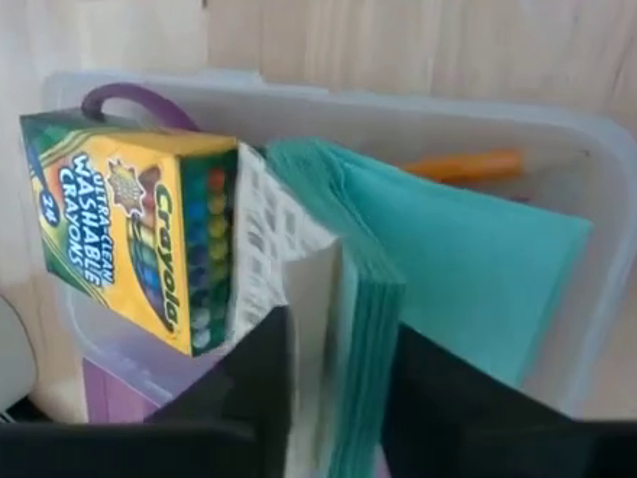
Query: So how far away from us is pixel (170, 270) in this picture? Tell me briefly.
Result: Close to 152 mm.
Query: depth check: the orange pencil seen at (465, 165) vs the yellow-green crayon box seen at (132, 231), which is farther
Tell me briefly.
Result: It would be the yellow-green crayon box.
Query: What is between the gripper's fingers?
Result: A teal and white folded item, which looks like paper or card, is between the fingers.
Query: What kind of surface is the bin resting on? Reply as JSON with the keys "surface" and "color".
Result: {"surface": "wood-look surface", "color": "light brown"}
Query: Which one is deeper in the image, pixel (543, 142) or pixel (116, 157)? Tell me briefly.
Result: My answer is pixel (116, 157).
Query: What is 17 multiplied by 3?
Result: 17 multiplied by 3 is 51.
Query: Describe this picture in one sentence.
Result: A dark gripper reaches into a clear plastic bin of school or art supplies, including a box of Crayola crayons, some teal folded items and something orange.
